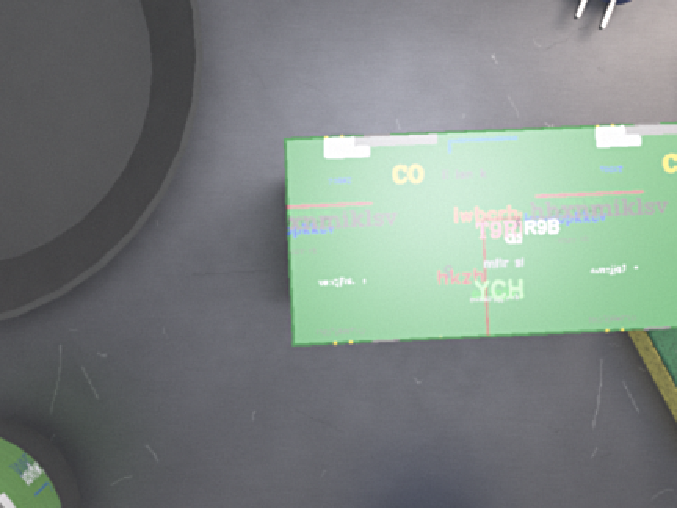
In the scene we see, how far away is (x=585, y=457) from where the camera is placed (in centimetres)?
55.5

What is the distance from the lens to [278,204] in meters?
0.548

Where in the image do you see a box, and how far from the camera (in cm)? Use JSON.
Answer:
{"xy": [546, 231], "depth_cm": 34.6}

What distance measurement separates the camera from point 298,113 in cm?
54.8

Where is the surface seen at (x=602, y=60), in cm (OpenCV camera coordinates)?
(12.6, -9.3, 55.3)

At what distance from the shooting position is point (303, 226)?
1.127 feet

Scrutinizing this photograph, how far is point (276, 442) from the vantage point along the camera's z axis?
550mm

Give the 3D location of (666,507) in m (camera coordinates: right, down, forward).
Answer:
(0.156, 0.120, 0.557)

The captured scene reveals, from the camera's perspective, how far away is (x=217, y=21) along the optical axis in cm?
54.6

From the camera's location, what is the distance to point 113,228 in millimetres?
513

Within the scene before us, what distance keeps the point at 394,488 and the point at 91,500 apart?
14.2cm

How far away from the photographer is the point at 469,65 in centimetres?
55.1
